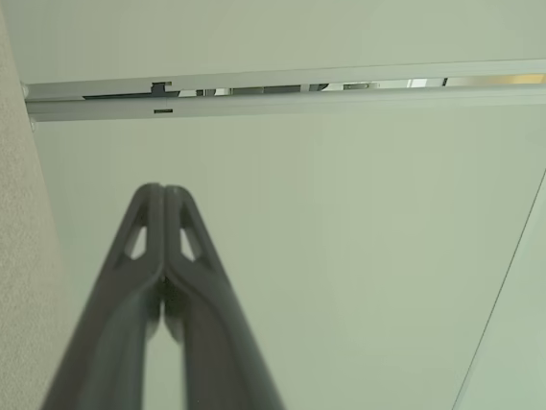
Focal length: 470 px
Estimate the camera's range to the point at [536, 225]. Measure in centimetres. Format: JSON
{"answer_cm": 118}
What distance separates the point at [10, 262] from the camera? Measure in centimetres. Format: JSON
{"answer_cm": 34}
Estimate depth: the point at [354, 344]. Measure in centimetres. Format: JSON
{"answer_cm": 132}
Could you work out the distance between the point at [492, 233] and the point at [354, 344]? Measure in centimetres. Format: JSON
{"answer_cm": 43}
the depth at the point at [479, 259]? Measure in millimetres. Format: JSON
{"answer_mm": 1213}
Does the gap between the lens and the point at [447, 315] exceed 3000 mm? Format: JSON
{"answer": false}
